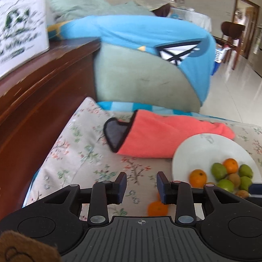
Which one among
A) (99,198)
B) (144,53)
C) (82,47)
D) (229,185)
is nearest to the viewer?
(99,198)

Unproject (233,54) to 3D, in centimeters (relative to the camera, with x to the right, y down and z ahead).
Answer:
(184.6, -147.0, 204.8)

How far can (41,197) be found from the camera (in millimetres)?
187

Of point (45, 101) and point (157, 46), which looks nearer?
point (45, 101)

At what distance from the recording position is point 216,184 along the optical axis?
21.2 cm

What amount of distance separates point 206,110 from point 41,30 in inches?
41.98

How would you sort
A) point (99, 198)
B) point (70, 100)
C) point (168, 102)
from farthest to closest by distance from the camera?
point (168, 102) → point (70, 100) → point (99, 198)

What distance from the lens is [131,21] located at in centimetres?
29.3

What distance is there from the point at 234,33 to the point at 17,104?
272.8 cm

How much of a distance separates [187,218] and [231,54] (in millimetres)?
3092

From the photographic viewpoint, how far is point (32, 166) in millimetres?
209

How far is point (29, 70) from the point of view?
168 mm

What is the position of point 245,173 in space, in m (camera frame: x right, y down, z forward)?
(0.220, 0.079, 0.221)

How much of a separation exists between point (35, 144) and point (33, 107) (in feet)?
0.202

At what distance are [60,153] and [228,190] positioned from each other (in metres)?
0.298

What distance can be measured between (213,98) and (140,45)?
105.4cm

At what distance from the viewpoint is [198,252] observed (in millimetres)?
35

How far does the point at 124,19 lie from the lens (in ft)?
0.969

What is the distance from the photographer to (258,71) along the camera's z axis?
2.121m

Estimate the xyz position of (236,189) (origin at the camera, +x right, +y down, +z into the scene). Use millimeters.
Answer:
(194, 106, 212)

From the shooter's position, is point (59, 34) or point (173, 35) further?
point (59, 34)

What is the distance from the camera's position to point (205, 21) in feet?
5.393

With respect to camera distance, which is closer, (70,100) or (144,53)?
(70,100)
